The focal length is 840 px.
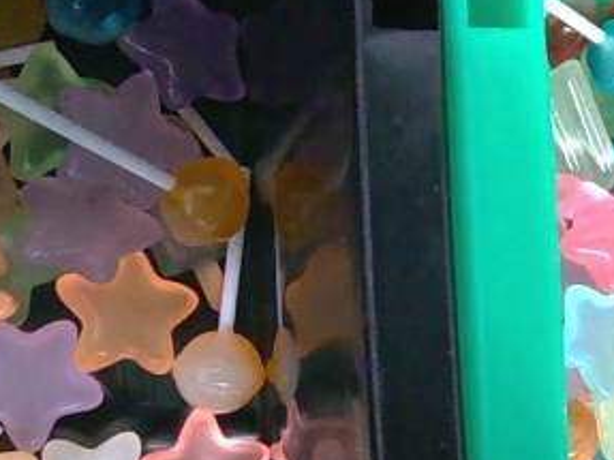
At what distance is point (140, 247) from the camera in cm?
14.7

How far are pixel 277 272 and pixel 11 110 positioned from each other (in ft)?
0.164

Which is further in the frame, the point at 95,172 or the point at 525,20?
the point at 95,172

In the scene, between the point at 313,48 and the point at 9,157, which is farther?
the point at 9,157

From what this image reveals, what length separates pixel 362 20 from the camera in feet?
0.271

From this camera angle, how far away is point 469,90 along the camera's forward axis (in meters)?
0.083

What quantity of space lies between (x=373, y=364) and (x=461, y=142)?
0.024 metres

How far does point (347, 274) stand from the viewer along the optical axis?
0.088 metres

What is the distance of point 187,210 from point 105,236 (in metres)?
0.014

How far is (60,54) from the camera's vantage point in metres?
0.149

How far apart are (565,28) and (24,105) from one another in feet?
0.309

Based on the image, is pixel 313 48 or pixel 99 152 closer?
pixel 313 48

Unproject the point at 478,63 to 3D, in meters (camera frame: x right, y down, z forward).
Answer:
(0.017, -0.017, 0.084)

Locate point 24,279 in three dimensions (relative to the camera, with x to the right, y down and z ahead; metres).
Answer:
(-0.044, 0.008, 0.145)

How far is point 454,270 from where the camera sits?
8.2 cm

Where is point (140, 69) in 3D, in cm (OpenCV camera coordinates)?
(-2.7, -2.7, 15.0)

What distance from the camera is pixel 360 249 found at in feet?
0.271

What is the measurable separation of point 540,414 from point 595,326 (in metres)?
0.078

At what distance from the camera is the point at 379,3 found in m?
0.084

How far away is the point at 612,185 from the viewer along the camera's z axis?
0.510ft

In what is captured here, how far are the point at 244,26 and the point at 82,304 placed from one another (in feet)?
0.172
